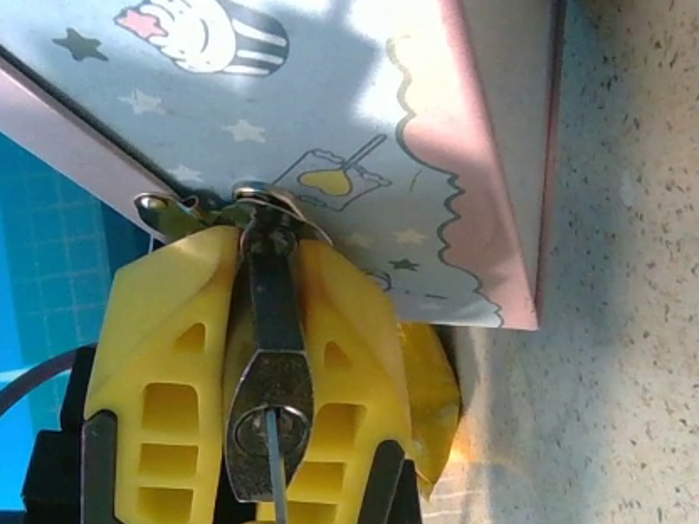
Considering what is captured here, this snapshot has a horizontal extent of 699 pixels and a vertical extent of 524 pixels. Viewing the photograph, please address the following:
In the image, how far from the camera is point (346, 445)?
0.12 m

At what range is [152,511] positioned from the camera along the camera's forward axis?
119 millimetres

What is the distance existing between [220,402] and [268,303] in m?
0.02

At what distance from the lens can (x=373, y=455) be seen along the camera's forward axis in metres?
0.12

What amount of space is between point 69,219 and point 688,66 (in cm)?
65.8

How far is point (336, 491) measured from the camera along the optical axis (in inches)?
4.79

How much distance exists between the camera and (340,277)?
4.55 inches

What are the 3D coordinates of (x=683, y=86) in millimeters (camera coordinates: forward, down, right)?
(167, -41, 79)

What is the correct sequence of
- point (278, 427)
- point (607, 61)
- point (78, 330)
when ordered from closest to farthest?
1. point (278, 427)
2. point (607, 61)
3. point (78, 330)

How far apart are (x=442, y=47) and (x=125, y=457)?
0.278 feet

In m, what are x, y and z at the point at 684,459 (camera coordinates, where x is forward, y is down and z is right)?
(0.180, 0.053, 0.090)

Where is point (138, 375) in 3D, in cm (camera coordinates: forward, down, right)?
(10.6, 1.9, -3.5)

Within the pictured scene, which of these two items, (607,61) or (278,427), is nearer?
(278,427)

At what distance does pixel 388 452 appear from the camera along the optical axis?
12.0 cm

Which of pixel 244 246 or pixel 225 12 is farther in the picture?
pixel 244 246

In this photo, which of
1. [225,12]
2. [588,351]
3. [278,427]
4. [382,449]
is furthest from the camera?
[588,351]

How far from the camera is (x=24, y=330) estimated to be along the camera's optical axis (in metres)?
0.69

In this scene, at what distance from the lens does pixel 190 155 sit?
10.8 centimetres

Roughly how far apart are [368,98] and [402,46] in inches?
0.42

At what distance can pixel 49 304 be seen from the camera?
690 mm

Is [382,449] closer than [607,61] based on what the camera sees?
Yes

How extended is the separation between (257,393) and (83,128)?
49mm

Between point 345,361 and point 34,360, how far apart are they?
0.67 m
